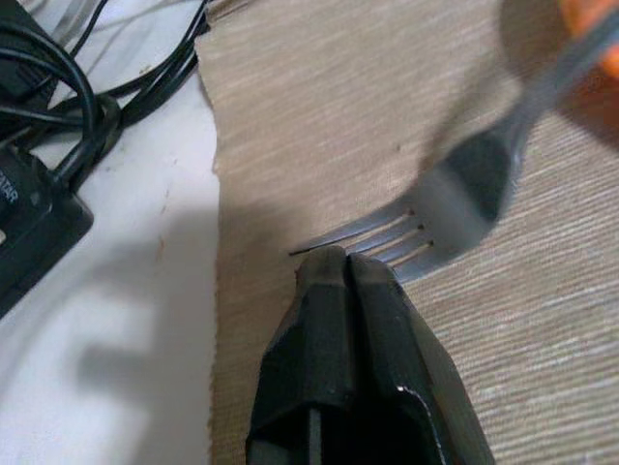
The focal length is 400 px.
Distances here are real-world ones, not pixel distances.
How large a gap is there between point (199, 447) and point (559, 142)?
0.129 meters

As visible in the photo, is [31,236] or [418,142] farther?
[31,236]

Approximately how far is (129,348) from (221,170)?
74 millimetres

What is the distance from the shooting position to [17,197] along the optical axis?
16.4cm

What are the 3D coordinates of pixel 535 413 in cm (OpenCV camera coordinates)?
(4.5, 3.6, 8.0)

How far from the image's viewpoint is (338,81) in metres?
0.153

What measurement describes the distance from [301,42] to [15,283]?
0.530 feet

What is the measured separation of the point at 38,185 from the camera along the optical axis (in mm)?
165

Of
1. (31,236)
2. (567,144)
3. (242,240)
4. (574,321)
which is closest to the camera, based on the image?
(574,321)

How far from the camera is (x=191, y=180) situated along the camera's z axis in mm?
167

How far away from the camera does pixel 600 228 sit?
9.4 cm

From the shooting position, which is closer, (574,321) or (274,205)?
(574,321)

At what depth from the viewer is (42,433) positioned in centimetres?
12.9

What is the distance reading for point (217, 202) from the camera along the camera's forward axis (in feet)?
0.497

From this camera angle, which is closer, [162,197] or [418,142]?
[418,142]

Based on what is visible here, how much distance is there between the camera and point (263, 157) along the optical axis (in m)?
0.151

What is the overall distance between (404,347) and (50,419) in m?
0.131

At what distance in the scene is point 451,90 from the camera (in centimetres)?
13.1

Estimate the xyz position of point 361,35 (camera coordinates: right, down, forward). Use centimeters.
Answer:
(1.9, -8.3, 16.3)

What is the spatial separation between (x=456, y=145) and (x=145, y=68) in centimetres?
20.3

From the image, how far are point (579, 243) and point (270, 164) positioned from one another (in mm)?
101

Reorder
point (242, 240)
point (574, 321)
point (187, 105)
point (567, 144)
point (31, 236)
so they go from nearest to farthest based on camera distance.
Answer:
point (574, 321)
point (567, 144)
point (242, 240)
point (31, 236)
point (187, 105)

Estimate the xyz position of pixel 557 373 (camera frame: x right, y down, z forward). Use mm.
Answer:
(51, 29, 82)
